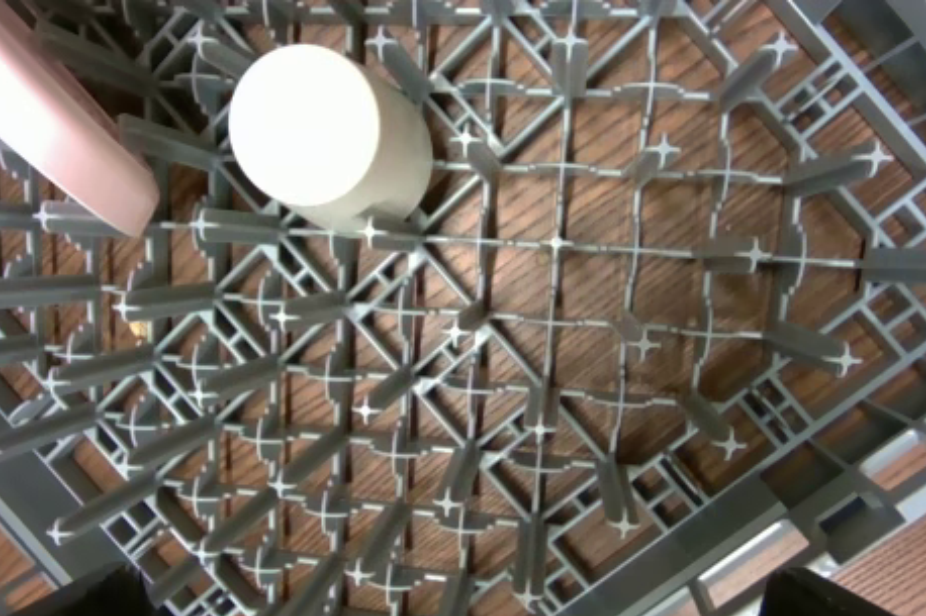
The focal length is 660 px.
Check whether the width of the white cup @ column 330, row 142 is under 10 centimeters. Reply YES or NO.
YES.
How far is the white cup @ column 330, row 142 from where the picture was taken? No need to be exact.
~24 centimeters.
